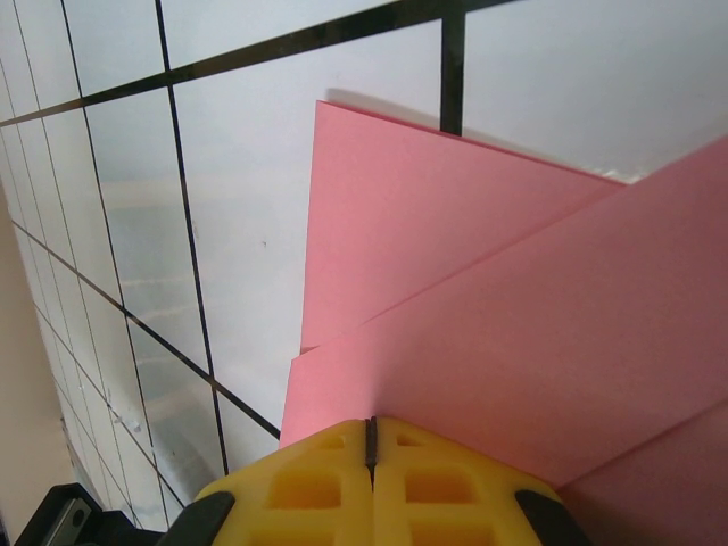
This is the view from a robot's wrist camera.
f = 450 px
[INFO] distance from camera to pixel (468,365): 73 millimetres.
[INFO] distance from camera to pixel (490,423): 72 millimetres.
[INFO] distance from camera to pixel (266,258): 112 millimetres.
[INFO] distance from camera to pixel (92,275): 265 millimetres.
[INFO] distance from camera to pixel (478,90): 61 millimetres.
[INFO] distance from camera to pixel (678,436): 53 millimetres.
